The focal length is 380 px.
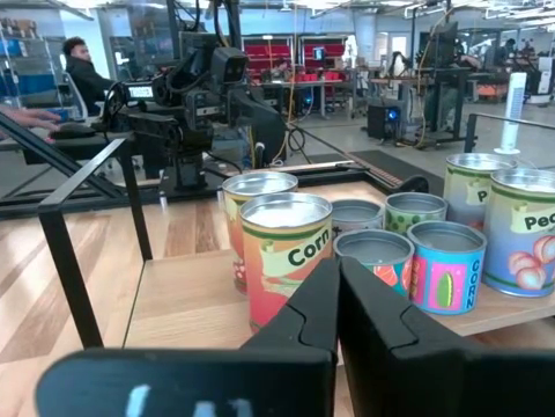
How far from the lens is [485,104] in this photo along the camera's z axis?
16.153 feet

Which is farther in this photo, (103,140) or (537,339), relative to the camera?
(103,140)

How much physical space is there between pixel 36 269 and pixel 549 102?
19.303ft

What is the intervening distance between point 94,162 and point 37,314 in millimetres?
236

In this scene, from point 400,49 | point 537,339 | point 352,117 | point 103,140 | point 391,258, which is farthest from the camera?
point 352,117

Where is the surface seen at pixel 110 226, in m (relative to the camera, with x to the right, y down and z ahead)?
(-0.284, 0.031, 0.656)

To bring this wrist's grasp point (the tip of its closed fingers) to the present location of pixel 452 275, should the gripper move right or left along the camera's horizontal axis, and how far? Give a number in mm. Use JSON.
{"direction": "right", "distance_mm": 125}

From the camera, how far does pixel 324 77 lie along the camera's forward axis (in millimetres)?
5220

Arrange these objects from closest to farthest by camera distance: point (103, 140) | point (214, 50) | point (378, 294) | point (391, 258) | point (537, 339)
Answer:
point (378, 294) < point (391, 258) < point (537, 339) < point (214, 50) < point (103, 140)

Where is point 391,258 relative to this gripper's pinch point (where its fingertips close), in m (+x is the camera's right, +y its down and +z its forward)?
(0.073, 0.020, 0.184)

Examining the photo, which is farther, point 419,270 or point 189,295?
point 189,295

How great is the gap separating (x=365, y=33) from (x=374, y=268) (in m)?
5.470

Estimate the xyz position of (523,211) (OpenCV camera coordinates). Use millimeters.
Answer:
(204, 2, 297)

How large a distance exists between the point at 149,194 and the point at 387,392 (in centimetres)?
73.6

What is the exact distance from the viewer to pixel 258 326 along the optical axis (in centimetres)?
29.4

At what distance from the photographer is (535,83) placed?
466.9 cm

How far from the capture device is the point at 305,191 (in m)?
0.781

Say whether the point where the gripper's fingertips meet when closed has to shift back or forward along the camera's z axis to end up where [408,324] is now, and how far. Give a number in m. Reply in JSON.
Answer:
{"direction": "back", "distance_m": 0.044}

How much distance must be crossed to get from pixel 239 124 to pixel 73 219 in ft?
1.169

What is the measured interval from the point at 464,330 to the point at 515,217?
104 mm

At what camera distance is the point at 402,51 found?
5.000 meters

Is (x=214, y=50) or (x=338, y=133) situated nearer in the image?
(x=214, y=50)

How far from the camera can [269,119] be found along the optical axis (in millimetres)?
586

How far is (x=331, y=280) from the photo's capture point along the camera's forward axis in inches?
3.36

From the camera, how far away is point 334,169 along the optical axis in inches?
34.13

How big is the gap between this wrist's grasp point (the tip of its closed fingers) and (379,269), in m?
0.184

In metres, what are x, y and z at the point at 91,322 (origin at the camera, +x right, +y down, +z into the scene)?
(-0.107, 0.066, 0.223)
